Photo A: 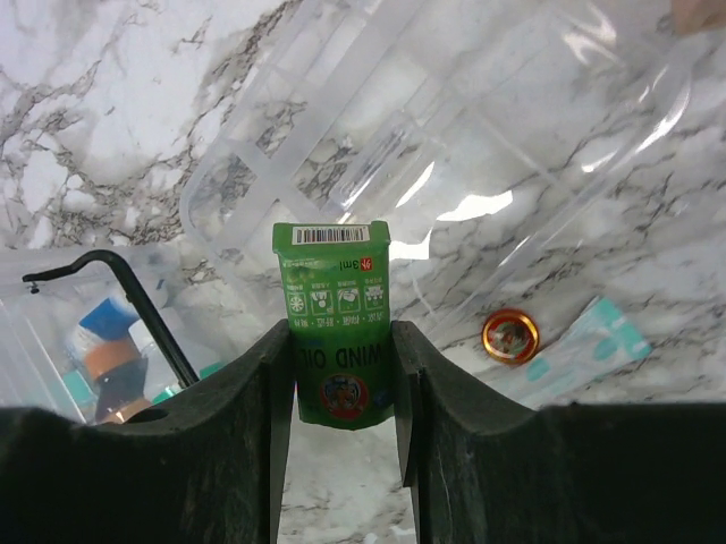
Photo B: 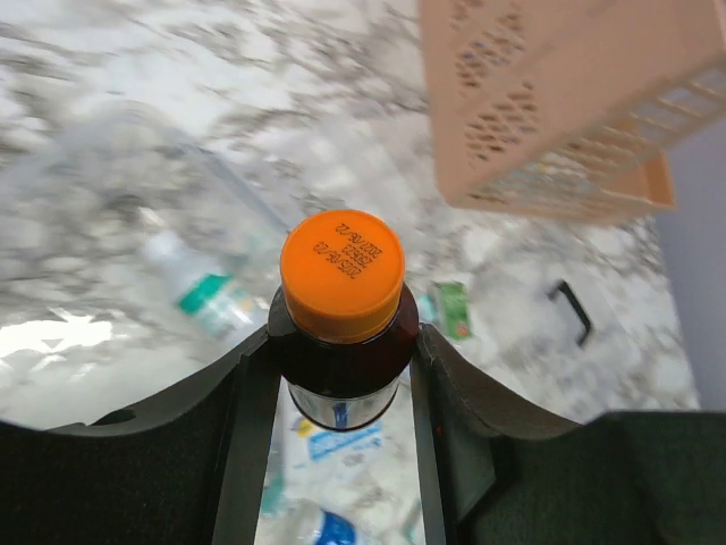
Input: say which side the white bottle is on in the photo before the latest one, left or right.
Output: left
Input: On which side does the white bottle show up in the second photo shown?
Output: left
